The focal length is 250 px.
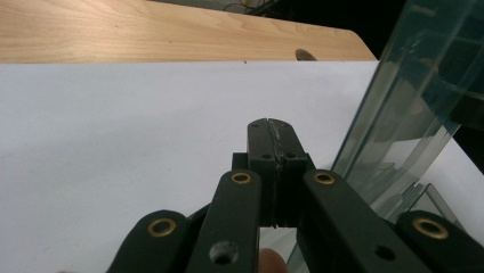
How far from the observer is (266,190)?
0.268 ft

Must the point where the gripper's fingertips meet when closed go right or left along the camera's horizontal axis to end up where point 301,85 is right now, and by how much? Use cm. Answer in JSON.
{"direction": "right", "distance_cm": 5.9}

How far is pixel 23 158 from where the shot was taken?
4.78 inches

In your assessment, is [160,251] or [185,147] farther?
[185,147]

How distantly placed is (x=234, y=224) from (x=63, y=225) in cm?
10.6

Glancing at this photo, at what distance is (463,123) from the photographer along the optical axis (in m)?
0.203

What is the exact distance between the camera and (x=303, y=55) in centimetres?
36.6

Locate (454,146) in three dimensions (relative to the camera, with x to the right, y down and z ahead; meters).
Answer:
(0.369, 0.017, 0.426)

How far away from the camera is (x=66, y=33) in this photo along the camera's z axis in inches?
7.53

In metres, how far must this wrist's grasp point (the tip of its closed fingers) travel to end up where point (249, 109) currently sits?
0.111

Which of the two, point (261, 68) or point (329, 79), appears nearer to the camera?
point (261, 68)

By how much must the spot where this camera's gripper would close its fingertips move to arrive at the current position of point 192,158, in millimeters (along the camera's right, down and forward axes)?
(-43, 13, 56)

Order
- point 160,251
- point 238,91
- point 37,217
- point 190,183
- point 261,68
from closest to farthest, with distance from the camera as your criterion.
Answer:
point 160,251 → point 37,217 → point 190,183 → point 238,91 → point 261,68

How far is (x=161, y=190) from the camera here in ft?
0.484

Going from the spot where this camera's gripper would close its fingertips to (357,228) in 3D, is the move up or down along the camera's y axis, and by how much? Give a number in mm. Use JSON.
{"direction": "down", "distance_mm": 18}

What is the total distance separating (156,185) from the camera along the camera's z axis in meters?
0.148

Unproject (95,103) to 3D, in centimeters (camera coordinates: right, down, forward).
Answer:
(-9.1, -2.1, 15.4)

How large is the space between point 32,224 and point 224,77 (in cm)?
16.6

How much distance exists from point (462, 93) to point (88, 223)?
27.1 cm

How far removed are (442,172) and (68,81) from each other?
0.455 meters

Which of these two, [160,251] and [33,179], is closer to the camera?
[160,251]

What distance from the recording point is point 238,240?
51mm

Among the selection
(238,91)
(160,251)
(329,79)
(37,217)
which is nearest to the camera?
(160,251)

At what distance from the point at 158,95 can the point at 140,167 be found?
0.058 meters

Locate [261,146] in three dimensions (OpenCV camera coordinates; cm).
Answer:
(0.7, 0.3, 8.9)

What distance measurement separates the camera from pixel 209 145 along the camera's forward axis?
0.592 feet

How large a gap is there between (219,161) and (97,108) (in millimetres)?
85
